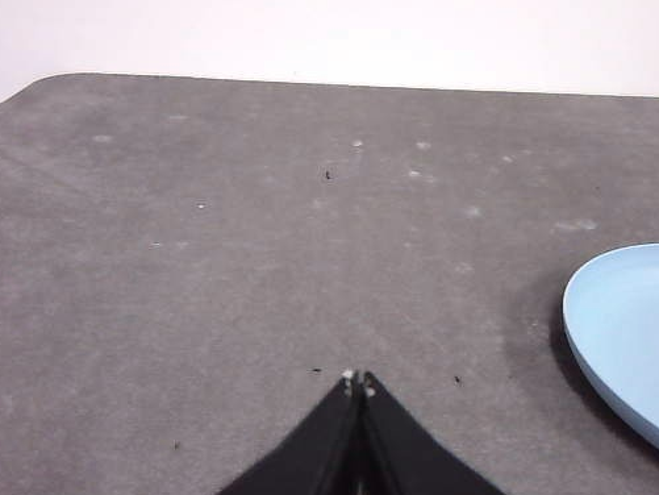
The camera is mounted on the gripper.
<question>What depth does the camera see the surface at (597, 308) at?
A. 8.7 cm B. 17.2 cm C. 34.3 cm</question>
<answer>C.</answer>
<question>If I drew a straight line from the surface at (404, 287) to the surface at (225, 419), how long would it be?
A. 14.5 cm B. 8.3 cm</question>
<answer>A.</answer>
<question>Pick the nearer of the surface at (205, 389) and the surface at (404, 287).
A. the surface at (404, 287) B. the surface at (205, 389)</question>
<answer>B.</answer>
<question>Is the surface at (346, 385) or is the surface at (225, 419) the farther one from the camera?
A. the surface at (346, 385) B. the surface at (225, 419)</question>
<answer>B.</answer>
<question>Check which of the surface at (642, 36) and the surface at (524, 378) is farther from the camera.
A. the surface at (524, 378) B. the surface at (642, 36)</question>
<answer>B.</answer>
